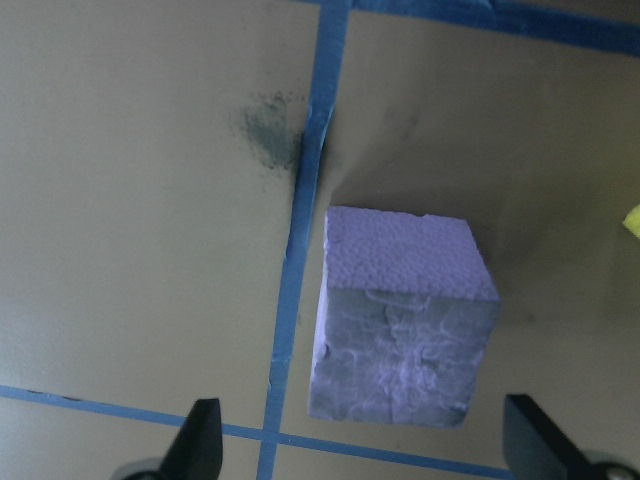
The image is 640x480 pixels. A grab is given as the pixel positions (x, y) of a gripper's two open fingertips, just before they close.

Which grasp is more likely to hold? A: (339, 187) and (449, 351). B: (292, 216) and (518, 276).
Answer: B

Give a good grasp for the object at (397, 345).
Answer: [[292, 341], [502, 276]]

